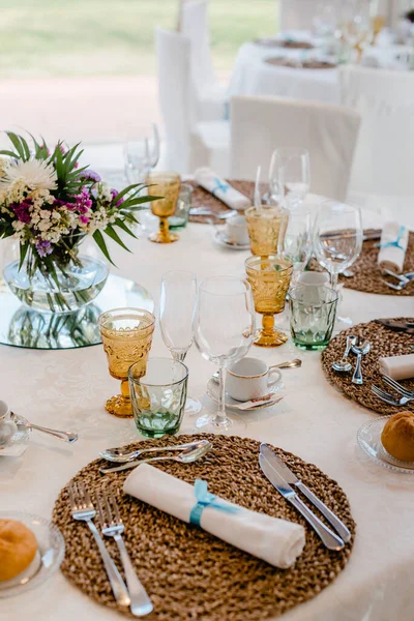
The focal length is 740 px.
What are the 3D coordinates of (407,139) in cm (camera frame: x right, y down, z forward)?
(87, -75, 324)

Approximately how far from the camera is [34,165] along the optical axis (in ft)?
4.41

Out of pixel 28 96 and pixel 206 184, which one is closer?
pixel 206 184

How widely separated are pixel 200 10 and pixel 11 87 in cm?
409

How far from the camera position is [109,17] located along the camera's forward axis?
10.9 meters

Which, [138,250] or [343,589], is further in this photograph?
[138,250]

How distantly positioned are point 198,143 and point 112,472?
10.3ft

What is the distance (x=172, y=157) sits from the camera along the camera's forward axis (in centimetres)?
417

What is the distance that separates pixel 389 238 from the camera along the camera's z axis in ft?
6.00

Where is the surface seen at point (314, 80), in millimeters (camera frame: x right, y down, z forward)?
(522, -1122, 3623)

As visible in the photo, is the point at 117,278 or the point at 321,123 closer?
the point at 117,278

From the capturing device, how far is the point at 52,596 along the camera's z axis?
83 centimetres

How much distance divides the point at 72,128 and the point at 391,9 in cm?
291

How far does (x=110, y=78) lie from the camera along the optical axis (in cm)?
912

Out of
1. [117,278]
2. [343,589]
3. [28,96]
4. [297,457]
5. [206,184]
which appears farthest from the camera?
[28,96]

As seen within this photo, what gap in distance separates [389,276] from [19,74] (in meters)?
8.52

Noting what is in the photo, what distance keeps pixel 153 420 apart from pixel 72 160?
573 millimetres

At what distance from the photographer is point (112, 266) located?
1.78 metres

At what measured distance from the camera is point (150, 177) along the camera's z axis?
6.36 ft

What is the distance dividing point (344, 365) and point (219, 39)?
10078 mm

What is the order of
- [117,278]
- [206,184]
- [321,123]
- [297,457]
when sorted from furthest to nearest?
[321,123] > [206,184] > [117,278] > [297,457]

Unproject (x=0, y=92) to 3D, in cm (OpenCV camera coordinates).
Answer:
(-221, -233, 795)

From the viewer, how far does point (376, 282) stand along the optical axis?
5.51ft
